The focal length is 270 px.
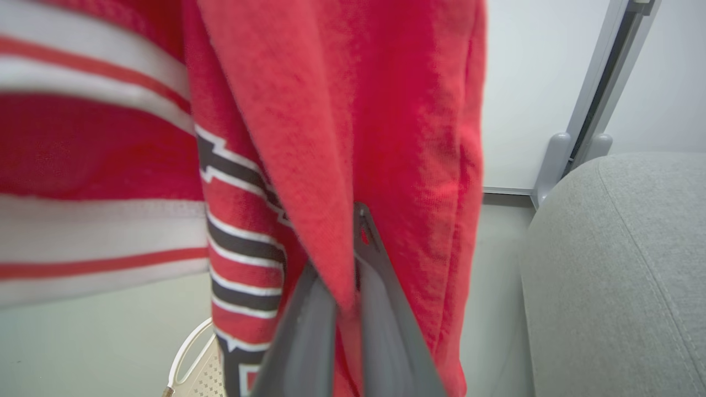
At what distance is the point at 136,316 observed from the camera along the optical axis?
0.624 metres

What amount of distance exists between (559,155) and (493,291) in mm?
343

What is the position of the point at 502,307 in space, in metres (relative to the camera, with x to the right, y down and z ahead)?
(0.308, 0.226, 0.538)

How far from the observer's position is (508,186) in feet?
2.263

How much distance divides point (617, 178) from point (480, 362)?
36.6 centimetres

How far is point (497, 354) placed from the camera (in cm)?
47.3

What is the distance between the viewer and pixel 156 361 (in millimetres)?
537

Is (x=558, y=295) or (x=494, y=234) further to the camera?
(x=494, y=234)

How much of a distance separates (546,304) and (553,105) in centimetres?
42.1

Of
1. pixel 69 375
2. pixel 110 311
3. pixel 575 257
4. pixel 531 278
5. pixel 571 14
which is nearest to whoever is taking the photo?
pixel 575 257

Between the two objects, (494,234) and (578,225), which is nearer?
(578,225)

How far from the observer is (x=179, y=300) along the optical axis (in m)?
0.644

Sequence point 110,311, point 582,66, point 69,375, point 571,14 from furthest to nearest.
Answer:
point 110,311 → point 69,375 → point 582,66 → point 571,14

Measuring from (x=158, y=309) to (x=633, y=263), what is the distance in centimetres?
85.2

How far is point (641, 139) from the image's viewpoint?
531 millimetres

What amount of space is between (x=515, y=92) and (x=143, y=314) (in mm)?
978

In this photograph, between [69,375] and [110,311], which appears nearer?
[69,375]

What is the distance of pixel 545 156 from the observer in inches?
24.12

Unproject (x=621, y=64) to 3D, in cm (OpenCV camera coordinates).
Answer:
(50.0, -24.4, 46.4)

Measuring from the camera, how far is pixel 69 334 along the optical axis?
60.8 centimetres

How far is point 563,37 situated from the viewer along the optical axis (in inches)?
18.28

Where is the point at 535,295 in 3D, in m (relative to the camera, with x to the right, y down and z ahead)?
(0.262, 0.140, 0.373)

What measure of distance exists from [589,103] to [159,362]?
1025 mm
